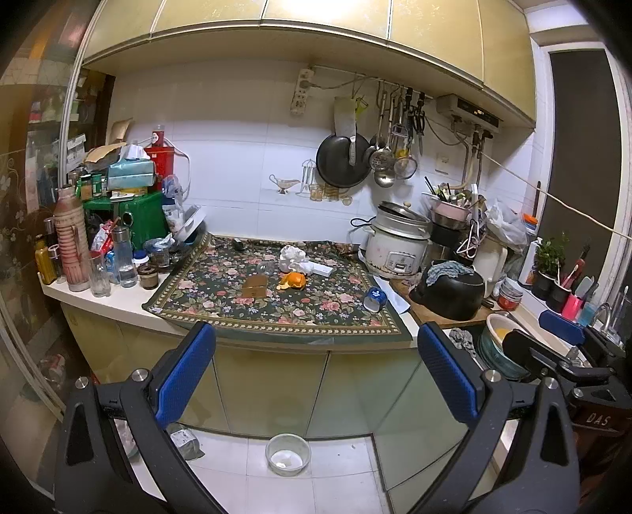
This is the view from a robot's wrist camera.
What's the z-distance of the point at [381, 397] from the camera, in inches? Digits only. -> 30.6
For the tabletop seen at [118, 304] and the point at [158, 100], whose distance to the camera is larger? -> point at [158, 100]
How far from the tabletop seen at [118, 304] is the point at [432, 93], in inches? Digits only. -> 56.0
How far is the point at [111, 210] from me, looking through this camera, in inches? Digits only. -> 24.3
